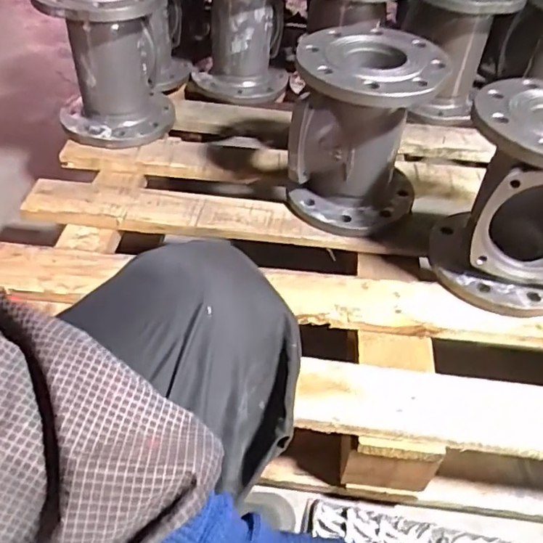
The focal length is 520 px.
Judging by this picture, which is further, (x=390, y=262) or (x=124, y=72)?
(x=124, y=72)

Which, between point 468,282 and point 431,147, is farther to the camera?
point 431,147

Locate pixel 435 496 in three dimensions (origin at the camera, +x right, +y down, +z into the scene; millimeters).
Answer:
(198, 270, 626)

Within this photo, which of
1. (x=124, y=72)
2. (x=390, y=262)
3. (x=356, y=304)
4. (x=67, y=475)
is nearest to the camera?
(x=67, y=475)

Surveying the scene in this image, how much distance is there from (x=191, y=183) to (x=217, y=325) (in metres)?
0.609

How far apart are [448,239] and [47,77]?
113.5 centimetres

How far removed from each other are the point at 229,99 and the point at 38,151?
0.424m

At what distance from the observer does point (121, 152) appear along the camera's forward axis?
2.823 feet

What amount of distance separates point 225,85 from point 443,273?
0.580 m

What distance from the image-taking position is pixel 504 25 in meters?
0.962

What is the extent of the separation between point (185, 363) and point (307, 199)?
1.730 ft

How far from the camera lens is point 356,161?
692 mm

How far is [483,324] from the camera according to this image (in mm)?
628

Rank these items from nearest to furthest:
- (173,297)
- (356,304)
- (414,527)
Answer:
(173,297), (414,527), (356,304)

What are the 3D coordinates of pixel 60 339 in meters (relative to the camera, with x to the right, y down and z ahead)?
(-0.094, 0.030, 0.233)

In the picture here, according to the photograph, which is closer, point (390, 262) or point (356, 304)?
point (356, 304)

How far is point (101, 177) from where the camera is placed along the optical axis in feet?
2.830

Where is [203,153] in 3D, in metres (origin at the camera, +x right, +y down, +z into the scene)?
(-0.112, -0.195, 0.859)

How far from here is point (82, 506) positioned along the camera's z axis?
195 millimetres

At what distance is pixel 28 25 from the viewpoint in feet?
4.907

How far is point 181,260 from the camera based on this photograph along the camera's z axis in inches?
11.81

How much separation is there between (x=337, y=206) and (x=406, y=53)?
219 millimetres

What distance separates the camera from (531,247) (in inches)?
30.44
